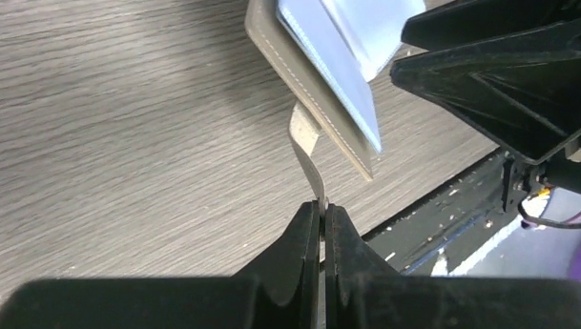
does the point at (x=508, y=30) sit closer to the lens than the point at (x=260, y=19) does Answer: nope
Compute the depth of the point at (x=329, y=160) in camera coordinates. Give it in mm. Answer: ~269 millimetres
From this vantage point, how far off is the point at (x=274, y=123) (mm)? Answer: ~234 millimetres
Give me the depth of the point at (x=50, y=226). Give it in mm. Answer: ~184 millimetres
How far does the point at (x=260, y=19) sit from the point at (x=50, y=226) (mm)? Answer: ~125 millimetres
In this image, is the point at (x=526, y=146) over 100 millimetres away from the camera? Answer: yep
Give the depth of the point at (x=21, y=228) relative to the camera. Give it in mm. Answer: ~178 millimetres
